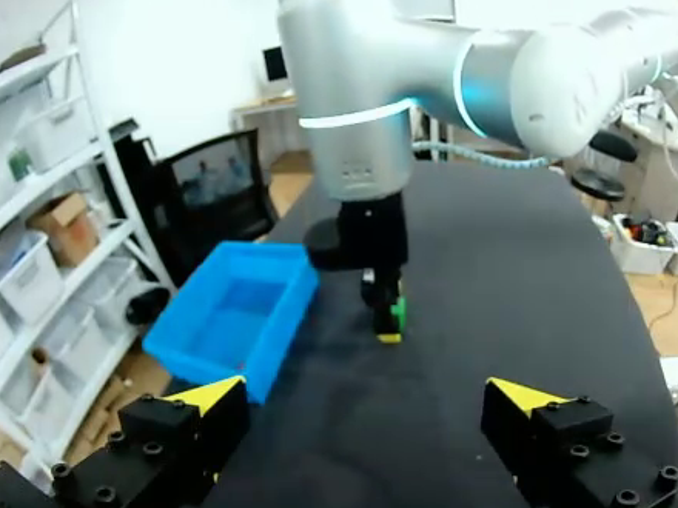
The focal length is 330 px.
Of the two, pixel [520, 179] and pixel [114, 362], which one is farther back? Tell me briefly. Comparing how far pixel [520, 179] and pixel [114, 362] are from the camera, the farther is pixel [114, 362].
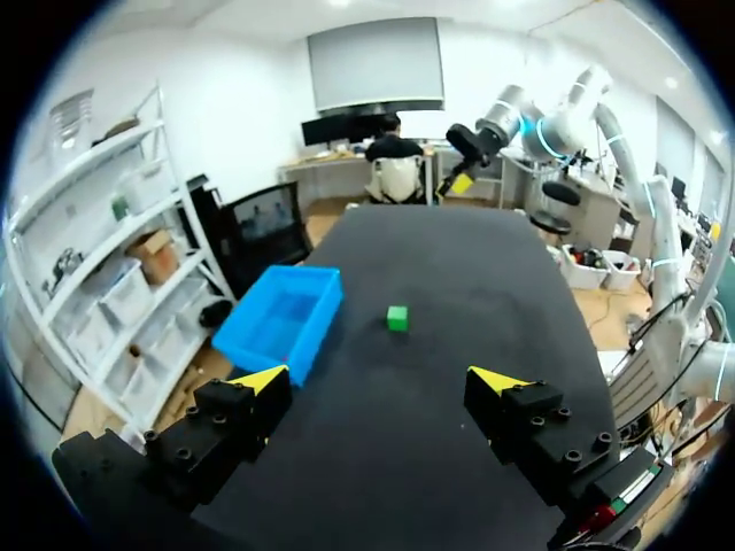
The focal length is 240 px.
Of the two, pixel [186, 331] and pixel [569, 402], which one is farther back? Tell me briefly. Comparing how far pixel [186, 331] and pixel [569, 402] are from the camera, the farther is pixel [186, 331].
